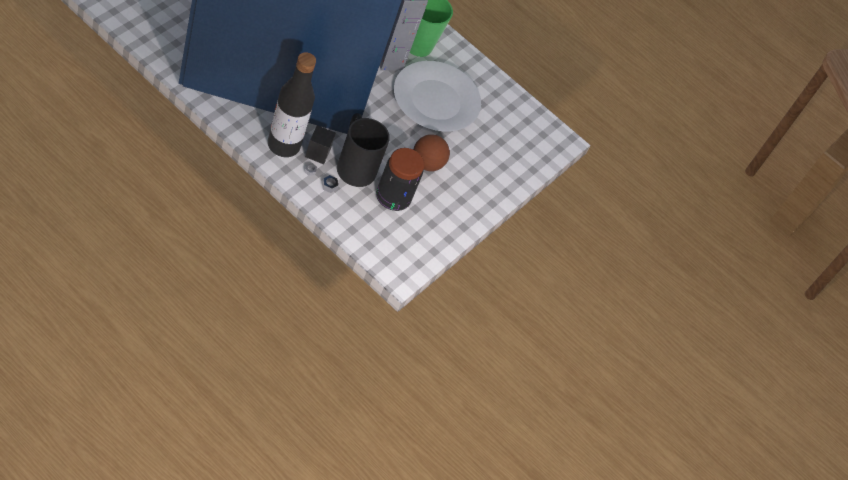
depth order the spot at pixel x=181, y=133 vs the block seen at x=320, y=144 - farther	spot at pixel x=181, y=133
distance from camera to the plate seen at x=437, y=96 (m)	2.64
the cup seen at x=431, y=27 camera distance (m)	2.60
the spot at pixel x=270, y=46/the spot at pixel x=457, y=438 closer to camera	spot at pixel x=270, y=46
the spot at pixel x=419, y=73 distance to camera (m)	2.65
